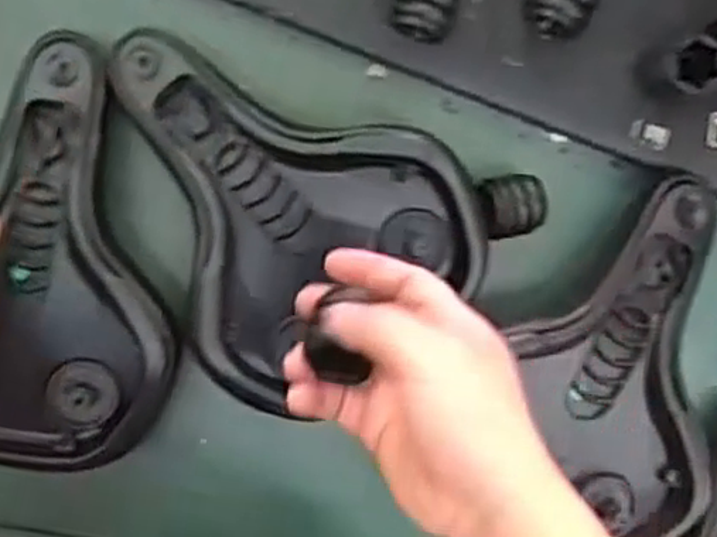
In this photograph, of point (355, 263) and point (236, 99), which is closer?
point (355, 263)

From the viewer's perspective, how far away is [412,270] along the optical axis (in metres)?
0.476

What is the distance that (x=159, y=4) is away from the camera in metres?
0.586

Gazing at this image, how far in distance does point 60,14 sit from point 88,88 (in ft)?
0.239

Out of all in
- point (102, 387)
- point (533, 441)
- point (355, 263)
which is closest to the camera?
point (533, 441)

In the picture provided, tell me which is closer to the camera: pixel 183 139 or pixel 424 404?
pixel 424 404

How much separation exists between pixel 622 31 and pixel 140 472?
0.425 metres

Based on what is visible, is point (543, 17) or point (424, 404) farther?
point (543, 17)

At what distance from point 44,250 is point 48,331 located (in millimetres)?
48

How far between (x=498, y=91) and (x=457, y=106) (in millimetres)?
27

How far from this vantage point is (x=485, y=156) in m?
0.617

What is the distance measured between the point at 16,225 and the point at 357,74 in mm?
227

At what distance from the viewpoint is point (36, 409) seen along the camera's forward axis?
54.6 cm

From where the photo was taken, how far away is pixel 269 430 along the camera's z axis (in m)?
0.654

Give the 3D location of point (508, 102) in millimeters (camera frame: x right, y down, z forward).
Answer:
(93, -103, 606)

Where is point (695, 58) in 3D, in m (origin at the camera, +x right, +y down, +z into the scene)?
(0.196, -0.122, 0.576)

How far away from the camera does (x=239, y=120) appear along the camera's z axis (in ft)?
1.791

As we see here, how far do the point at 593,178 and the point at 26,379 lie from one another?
37.8 cm

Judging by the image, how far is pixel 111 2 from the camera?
583mm

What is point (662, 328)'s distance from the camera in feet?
1.906

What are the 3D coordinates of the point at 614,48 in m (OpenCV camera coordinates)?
(0.157, -0.135, 0.606)

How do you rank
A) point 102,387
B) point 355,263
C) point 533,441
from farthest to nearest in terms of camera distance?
point 102,387, point 355,263, point 533,441

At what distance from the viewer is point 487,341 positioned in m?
0.429
